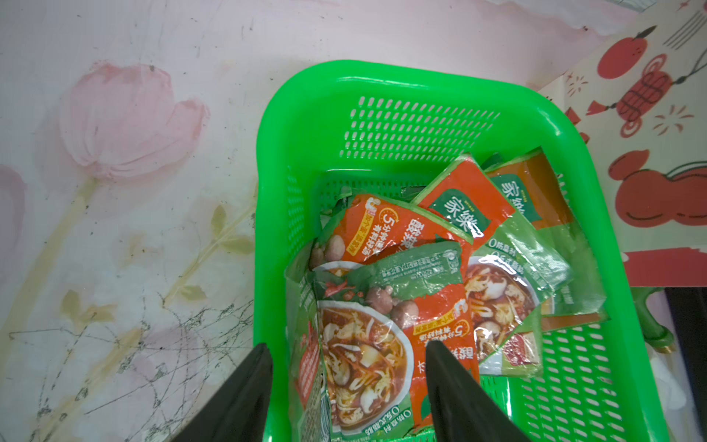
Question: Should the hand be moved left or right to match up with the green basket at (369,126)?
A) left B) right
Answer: B) right

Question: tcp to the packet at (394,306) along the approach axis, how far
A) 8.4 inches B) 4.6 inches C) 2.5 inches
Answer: C) 2.5 inches

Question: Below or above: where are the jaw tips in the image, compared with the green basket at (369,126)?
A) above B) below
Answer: B) below

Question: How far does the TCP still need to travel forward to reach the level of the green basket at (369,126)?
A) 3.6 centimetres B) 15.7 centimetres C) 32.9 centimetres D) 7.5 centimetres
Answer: B) 15.7 centimetres

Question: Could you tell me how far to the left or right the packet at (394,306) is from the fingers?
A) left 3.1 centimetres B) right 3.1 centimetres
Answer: B) right 3.1 centimetres

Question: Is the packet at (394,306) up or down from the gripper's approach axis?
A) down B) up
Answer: A) down

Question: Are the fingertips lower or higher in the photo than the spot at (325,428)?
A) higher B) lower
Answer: A) higher

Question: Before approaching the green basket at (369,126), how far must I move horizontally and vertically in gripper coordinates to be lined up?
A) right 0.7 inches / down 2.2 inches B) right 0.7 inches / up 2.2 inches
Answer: B) right 0.7 inches / up 2.2 inches

